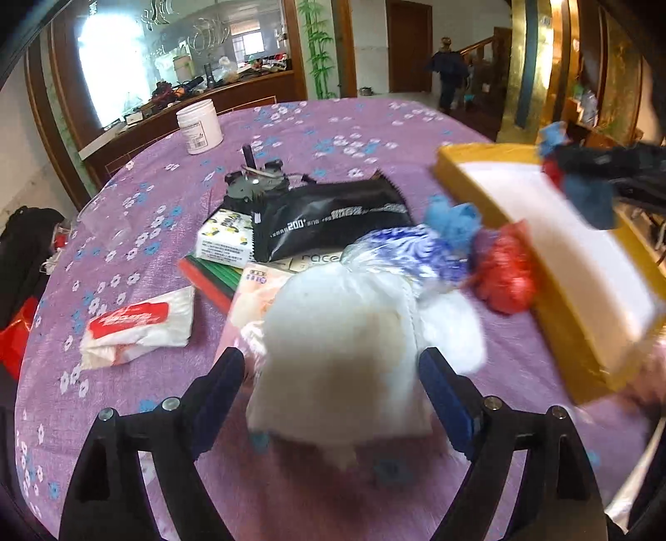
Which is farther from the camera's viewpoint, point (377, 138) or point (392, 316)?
point (377, 138)

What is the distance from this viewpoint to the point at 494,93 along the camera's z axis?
6.642ft

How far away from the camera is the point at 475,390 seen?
7.2cm

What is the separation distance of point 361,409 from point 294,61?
1.291 m

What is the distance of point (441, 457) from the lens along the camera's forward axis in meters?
0.111

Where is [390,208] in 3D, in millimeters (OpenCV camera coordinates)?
(45, -55, 188)

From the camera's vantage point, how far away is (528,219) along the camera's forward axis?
22.5 cm

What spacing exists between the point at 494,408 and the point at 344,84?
1.428 m

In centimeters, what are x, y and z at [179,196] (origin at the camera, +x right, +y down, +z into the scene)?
(-23.7, -13.0, 33.2)

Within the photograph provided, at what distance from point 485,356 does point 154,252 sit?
13.60 inches

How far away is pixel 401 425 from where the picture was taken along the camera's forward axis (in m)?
0.106

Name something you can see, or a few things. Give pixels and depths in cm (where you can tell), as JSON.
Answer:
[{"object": "tissue pack", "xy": [137, 329], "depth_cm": 14.4}, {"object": "black pouch", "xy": [329, 221], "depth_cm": 17.2}, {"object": "white jar", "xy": [200, 127], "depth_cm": 40.4}, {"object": "tray", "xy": [554, 258]}, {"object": "small printed box", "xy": [225, 241], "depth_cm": 17.0}, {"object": "soft white bag", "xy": [337, 358], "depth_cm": 10.6}]

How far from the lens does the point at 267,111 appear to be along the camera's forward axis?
53.9cm

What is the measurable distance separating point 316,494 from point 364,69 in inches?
198.06

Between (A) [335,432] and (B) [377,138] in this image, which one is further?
(B) [377,138]

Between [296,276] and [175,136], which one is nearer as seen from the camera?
[296,276]

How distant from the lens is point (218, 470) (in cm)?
11.4

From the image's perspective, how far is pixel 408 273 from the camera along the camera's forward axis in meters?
0.130
